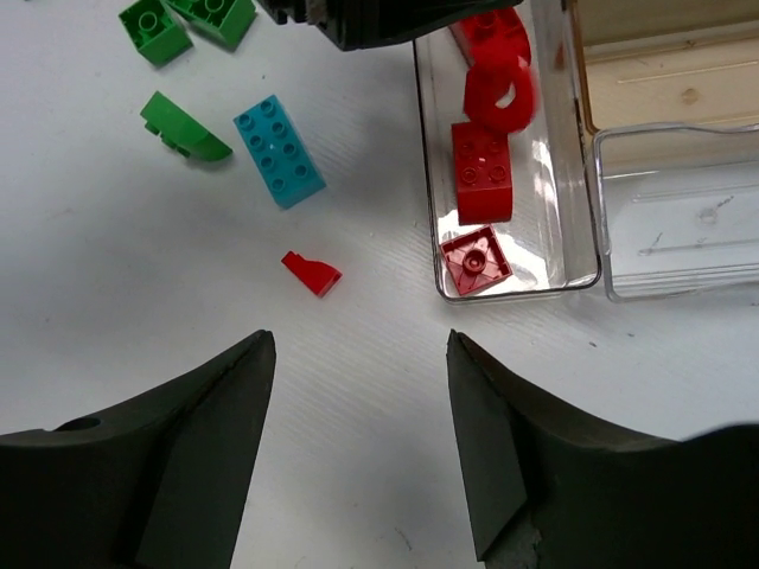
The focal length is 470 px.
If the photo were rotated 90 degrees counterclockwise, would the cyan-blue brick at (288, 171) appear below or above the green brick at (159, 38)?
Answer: Above.
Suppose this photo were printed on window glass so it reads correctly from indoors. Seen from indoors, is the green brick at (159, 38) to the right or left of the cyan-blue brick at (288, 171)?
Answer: Left.
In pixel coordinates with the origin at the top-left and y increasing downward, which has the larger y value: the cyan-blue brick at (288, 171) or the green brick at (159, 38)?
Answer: The cyan-blue brick.
